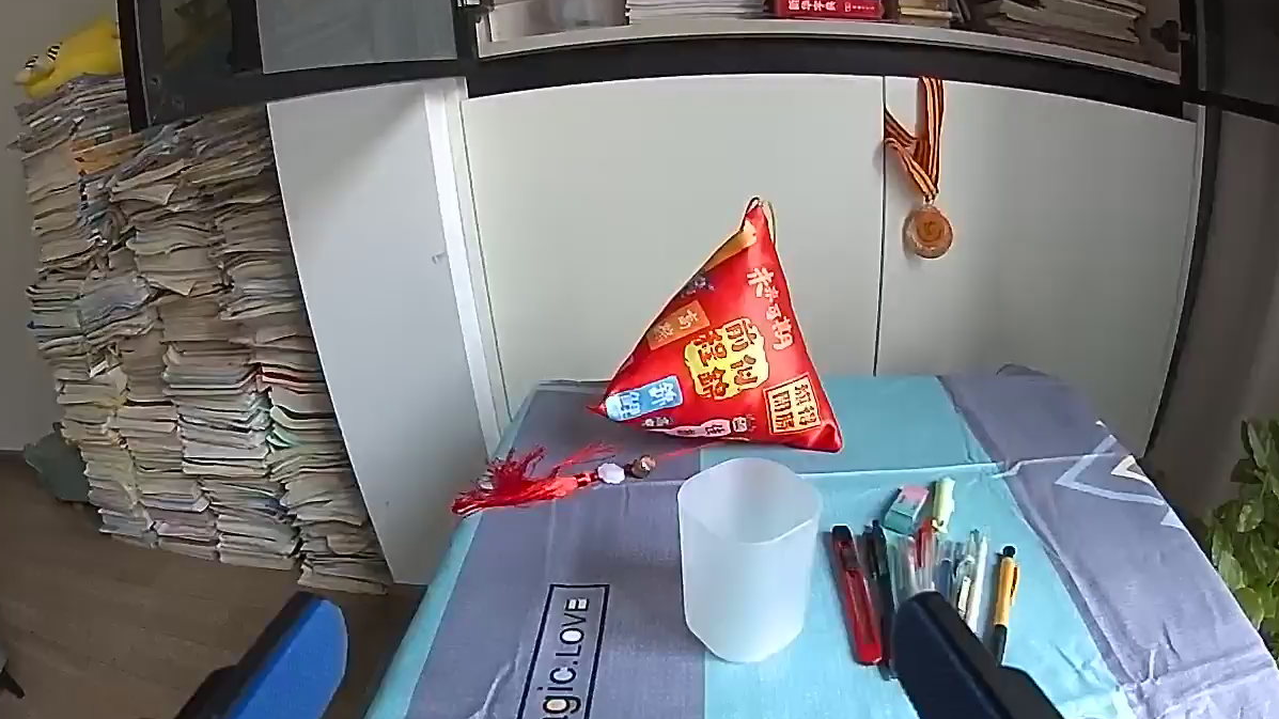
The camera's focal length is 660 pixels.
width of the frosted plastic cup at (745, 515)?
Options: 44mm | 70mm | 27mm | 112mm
70mm
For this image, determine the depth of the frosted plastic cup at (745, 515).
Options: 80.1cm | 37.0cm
37.0cm
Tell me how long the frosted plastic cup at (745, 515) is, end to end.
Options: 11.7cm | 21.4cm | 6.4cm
11.7cm
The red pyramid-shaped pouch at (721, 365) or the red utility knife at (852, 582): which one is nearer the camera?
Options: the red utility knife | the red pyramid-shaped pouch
the red utility knife
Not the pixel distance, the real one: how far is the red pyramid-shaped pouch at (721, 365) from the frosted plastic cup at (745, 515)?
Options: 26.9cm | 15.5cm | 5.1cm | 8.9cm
15.5cm
